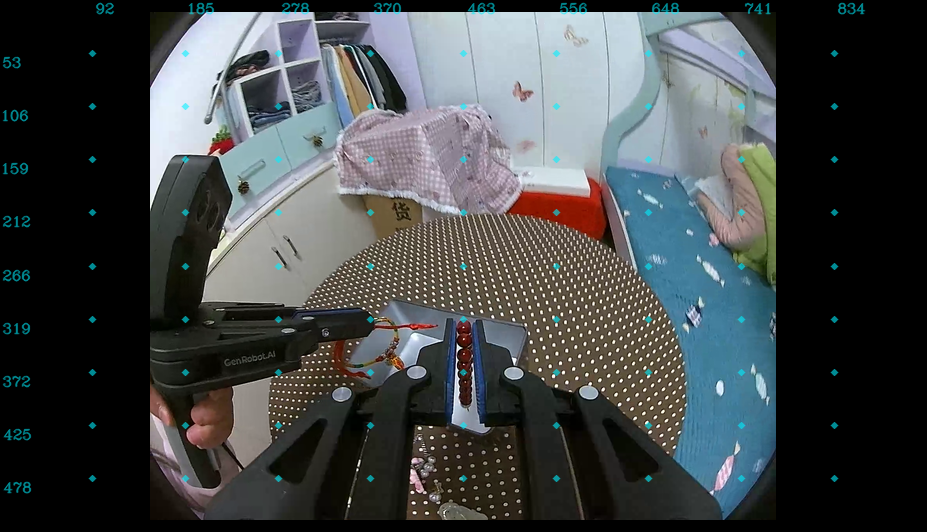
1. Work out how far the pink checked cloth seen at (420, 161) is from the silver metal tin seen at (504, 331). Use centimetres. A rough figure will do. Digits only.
82
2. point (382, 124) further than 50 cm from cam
Yep
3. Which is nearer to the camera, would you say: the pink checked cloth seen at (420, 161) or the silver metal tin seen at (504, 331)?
silver metal tin
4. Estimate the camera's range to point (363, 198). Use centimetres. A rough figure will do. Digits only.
114
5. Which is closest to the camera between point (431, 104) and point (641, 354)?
point (641, 354)
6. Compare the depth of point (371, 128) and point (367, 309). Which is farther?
point (371, 128)
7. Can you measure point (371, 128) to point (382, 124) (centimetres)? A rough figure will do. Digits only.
6
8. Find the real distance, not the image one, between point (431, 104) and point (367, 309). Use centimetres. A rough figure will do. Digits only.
148
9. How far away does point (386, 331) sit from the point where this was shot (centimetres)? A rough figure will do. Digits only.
24
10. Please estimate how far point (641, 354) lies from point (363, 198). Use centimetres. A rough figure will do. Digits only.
126
